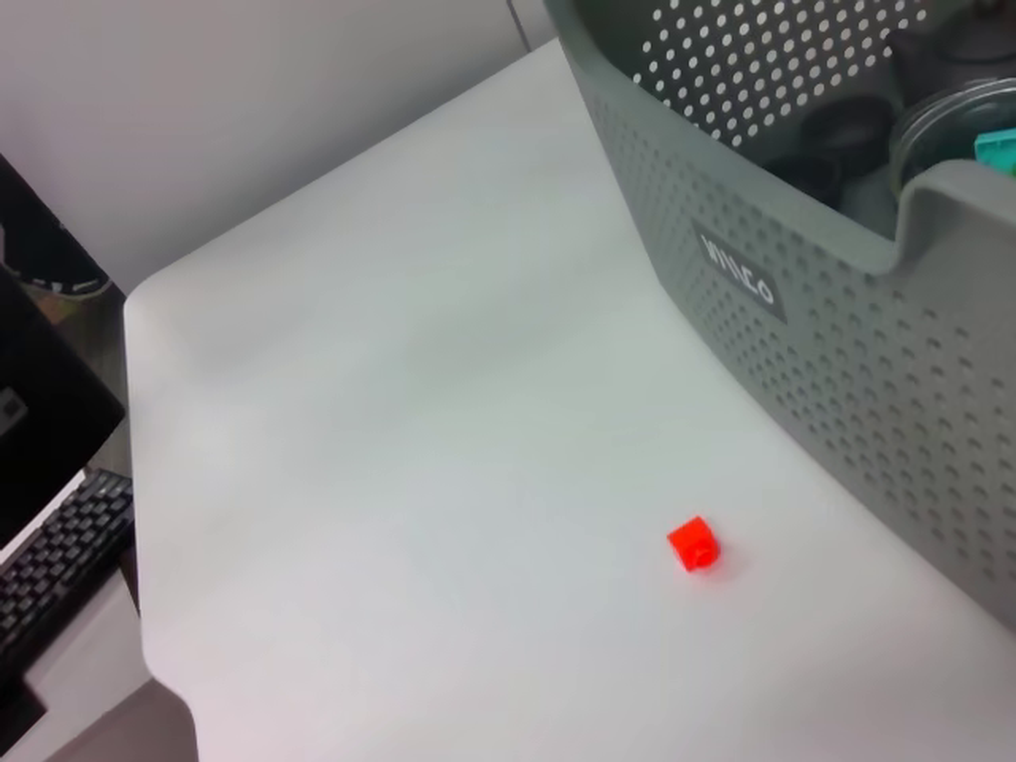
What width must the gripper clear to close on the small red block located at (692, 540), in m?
0.015 meters.
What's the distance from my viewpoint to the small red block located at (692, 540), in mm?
367 millimeters.
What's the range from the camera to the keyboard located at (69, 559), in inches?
33.3 inches.
